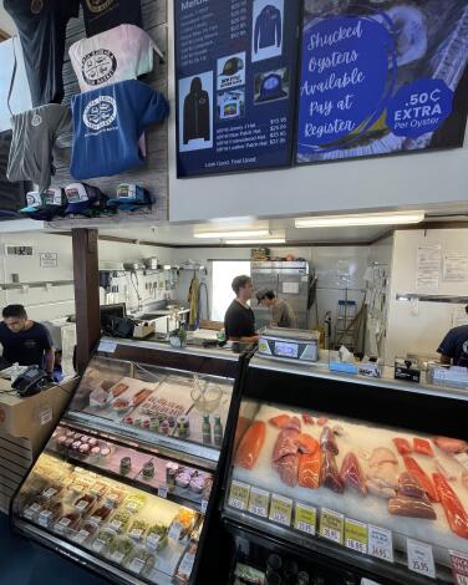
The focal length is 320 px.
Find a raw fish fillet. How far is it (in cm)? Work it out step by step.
Pixel: (250, 444)
Opposite edges: (242, 466), (262, 421)
Apparent size = √((262 − 242)² + (466 − 421)²) = 49 px
Real size ≈ 23.3 cm
Depth = focal length × real size ÷ apparent size = 320 × 23.3 ÷ 49 = 152.2 cm
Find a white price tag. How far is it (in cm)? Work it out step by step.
Pixel: (380, 543)
Opposite edges: (371, 524), (388, 561)
Apparent size = √((388 − 371)² + (561 − 524)²) = 41 px
Real size ≈ 14.9 cm
Depth = focal length × real size ÷ apparent size = 320 × 14.9 ÷ 41 = 116.3 cm
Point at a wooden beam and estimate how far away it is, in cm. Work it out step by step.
Pixel: (86, 294)
Opposite edges: (84, 228), (84, 371)
Apparent size = 371 − 228 = 143 px
Real size ≈ 97.1 cm
Depth = focal length × real size ÷ apparent size = 320 × 97.1 ÷ 143 = 217.3 cm
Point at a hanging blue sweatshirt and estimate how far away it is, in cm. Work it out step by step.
Pixel: (112, 127)
Opposite edges: (74, 177), (146, 85)
Apparent size = √((146 − 74)² + (177 − 85)²) = 117 px
Real size ≈ 63.7 cm
Depth = focal length × real size ÷ apparent size = 320 × 63.7 ÷ 117 = 174.2 cm
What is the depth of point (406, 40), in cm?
129.6
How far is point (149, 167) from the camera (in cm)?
187.5
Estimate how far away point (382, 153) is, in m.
1.364
